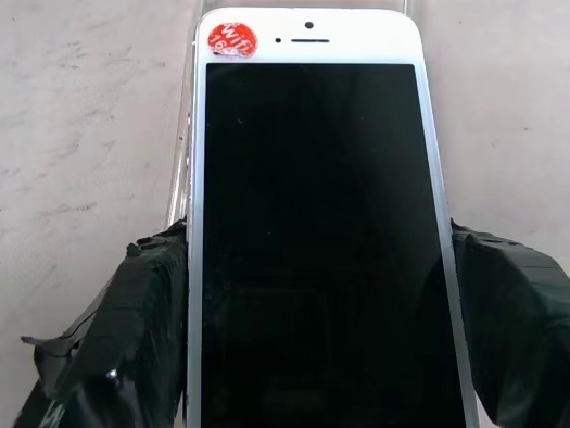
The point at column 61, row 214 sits 10.5 cm from the camera.
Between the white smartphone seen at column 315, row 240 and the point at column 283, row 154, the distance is 2.1 cm.
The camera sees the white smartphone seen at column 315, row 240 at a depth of 9.0 cm.
